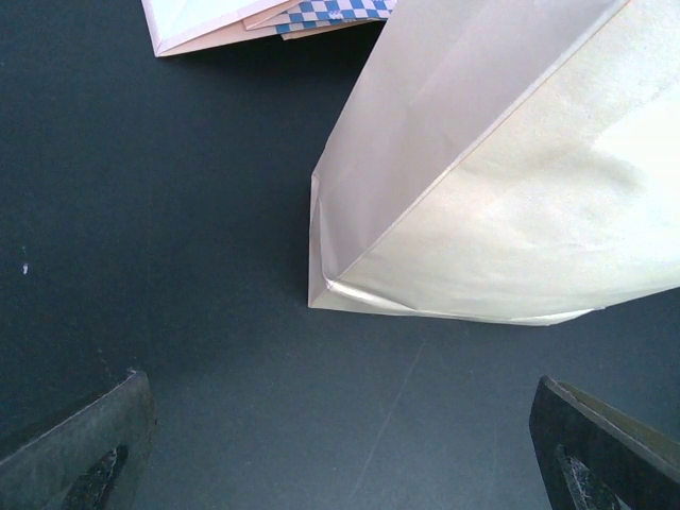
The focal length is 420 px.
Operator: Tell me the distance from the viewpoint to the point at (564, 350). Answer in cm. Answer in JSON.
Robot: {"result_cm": 35.1}
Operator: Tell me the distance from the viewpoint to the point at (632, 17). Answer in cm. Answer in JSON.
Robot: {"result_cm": 8.1}
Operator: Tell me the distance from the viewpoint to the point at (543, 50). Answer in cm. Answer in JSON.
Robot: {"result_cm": 9.8}
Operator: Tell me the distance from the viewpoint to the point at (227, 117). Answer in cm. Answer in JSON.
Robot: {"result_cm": 33.3}
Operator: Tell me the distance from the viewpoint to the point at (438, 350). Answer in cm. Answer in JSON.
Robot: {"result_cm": 31.5}
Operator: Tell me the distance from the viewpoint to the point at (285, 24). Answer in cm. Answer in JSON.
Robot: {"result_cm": 34.7}
